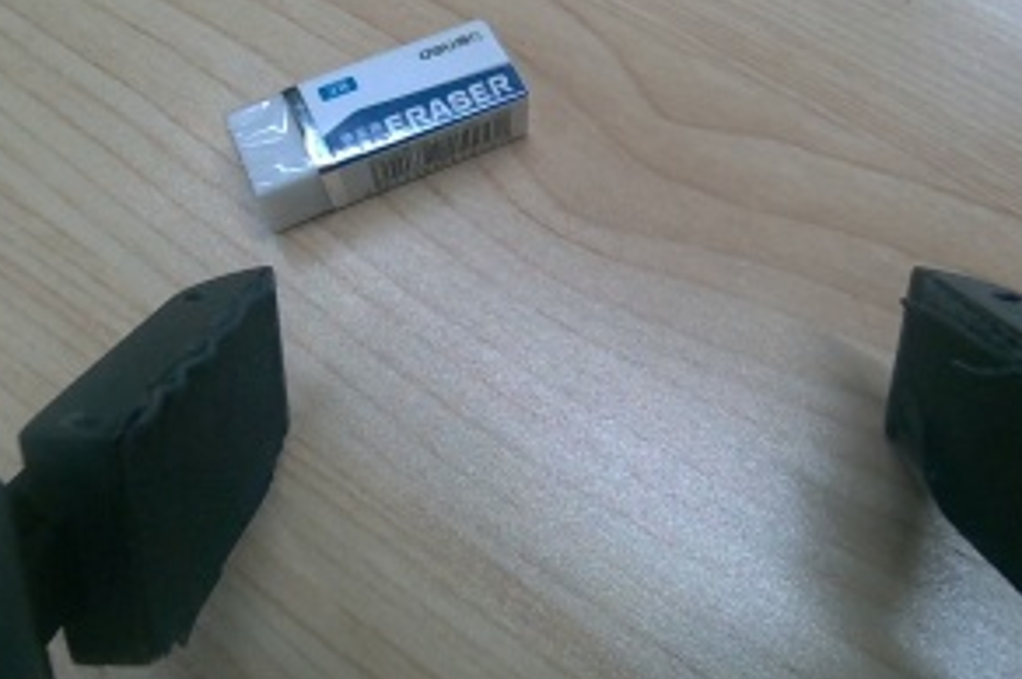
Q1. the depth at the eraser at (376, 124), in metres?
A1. 0.115 metres.

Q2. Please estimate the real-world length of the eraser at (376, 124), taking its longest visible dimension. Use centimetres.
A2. 4.4 centimetres.

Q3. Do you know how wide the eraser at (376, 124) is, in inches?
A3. 0.7 inches.

